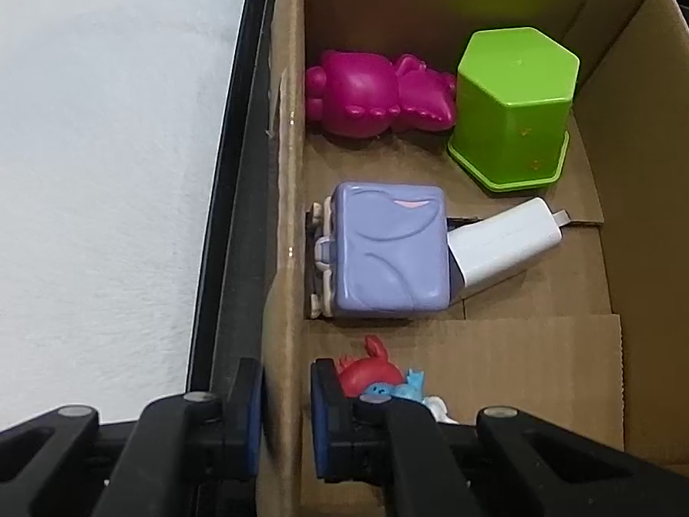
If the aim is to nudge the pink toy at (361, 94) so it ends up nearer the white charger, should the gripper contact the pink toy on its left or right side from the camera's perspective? left
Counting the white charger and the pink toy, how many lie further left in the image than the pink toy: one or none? none
